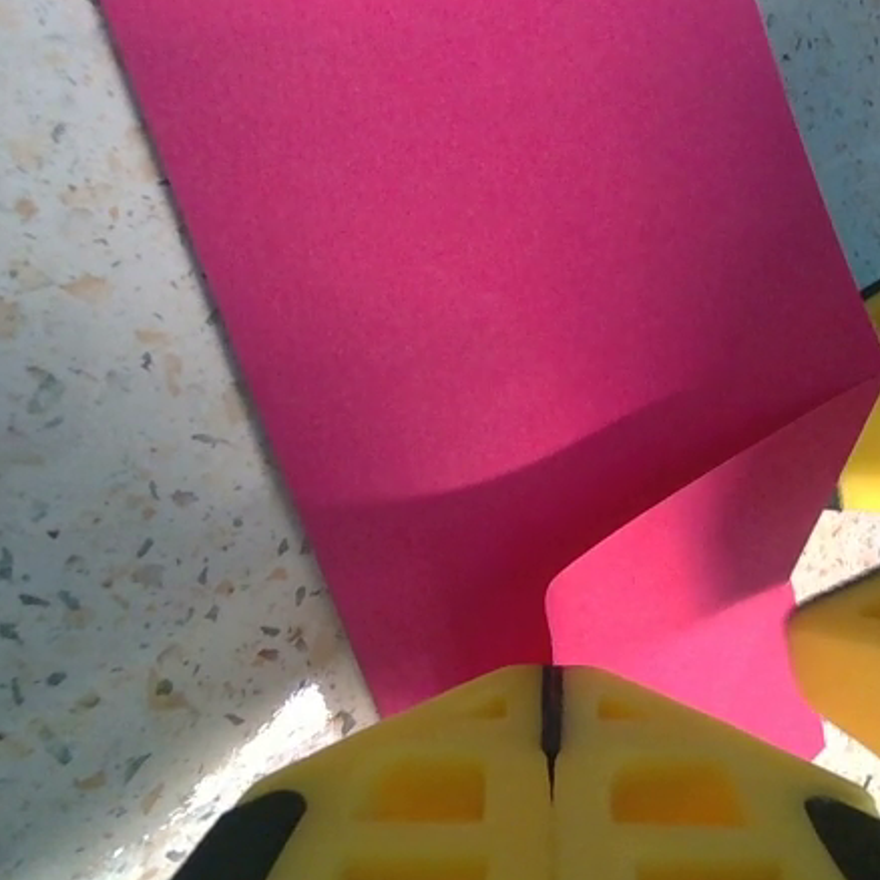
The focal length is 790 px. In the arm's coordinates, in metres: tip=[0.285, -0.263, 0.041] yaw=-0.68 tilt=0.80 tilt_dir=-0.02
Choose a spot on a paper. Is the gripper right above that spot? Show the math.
Paper: at (483, 244)
Where the gripper would land: (433, 652)
Gap right in the image ≈ 0.006 m
Gap up in the image ≈ 0.060 m
Image right, in the arm's axes = (cos(yaw), sin(yaw)) = (cos(-0.68), sin(-0.68)) = (0.778, -0.629)
Image up, in the arm's axes = (-sin(yaw), cos(yaw)) = (0.629, 0.778)
Move = gap right · image right + gap up · image up = 0.006 · (0.778, -0.629) + 0.060 · (0.629, 0.778) = (0.042, 0.043) m
New position = tip + move = (0.285, -0.263) + (0.042, 0.043) = (0.327, -0.220) m
Length of the move = √(0.042² + 0.043²) = 0.060 m
Lined up (within 0.02 m)? 0.060 ≥ 0.02, so no
